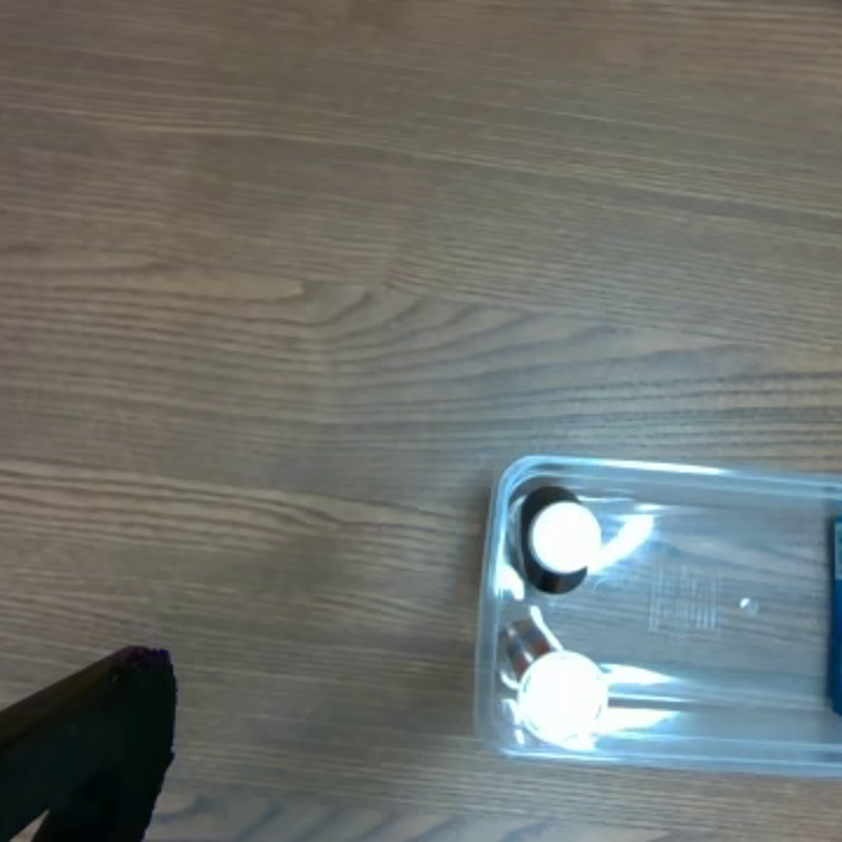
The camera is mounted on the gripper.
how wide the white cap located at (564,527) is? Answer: around 1.2 inches
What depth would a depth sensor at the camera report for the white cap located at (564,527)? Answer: around 12.6 inches
